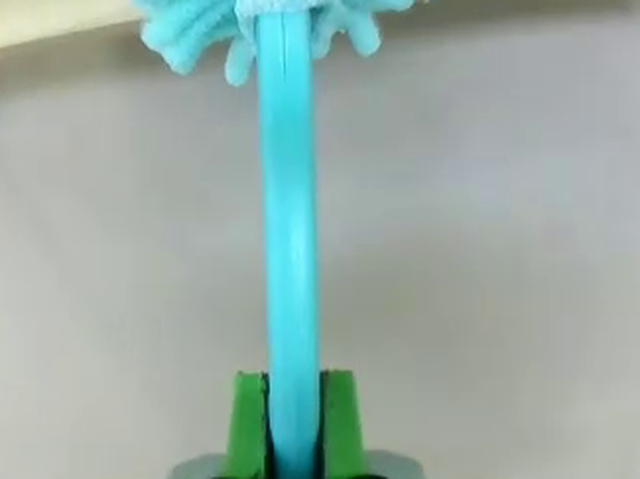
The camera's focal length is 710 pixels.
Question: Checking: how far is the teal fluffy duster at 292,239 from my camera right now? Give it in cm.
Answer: 13.0 centimeters

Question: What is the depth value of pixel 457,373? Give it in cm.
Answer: 36.2 centimeters

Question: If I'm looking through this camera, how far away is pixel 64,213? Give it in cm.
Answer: 37.2 centimeters

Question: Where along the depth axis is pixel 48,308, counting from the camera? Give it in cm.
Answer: 37.8 centimeters

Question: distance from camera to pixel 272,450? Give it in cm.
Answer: 12.7 centimeters

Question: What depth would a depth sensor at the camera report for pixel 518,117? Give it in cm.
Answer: 34.6 centimeters

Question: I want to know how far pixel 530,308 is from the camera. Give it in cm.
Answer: 35.5 centimeters

